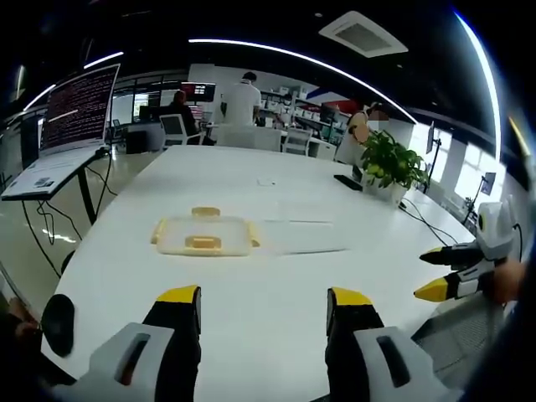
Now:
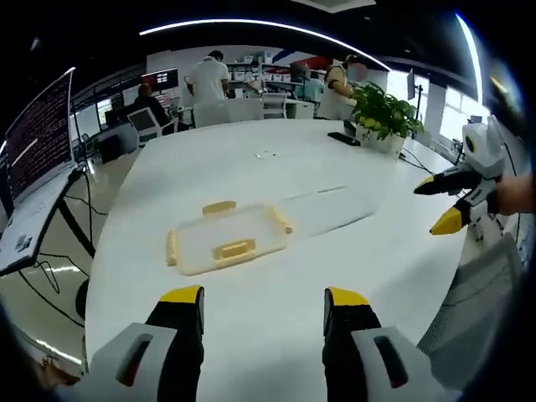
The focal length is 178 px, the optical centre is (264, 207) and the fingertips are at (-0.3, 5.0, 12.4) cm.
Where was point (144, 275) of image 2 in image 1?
[129, 245]
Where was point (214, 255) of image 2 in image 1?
[186, 242]
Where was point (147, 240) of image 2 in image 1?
[142, 222]
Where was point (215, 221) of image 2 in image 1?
[200, 222]
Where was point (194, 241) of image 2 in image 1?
[177, 231]
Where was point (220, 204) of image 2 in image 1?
[207, 209]
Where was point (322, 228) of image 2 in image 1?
[288, 250]
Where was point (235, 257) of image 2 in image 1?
[202, 249]
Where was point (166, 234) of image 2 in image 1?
[158, 220]
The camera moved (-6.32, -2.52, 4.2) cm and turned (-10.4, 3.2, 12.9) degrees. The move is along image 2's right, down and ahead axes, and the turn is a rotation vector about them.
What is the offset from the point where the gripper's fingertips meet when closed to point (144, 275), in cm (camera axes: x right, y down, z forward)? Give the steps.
In image 1: (129, 245)
Lens distortion: too large to triangulate
Estimated depth ≈ 20.9 cm
Right of the camera ≈ -18.2 cm
Down from the camera ≈ 10.3 cm
Offset = (right, down, depth) - fingertips = (-18.2, 10.3, 20.9) - (-0.3, 5.0, 12.4) = (-17.9, 5.3, 8.5) cm
Between the fingers? no
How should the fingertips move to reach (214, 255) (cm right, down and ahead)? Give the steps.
In image 1: (186, 242)
Lens distortion: too large to triangulate
Estimated depth ≈ 22.2 cm
Right of the camera ≈ -6.6 cm
Down from the camera ≈ 6.2 cm
Offset = (right, down, depth) - fingertips = (-6.6, 6.2, 22.2) - (-0.3, 5.0, 12.4) = (-6.3, 1.2, 9.8) cm
Between the fingers? no
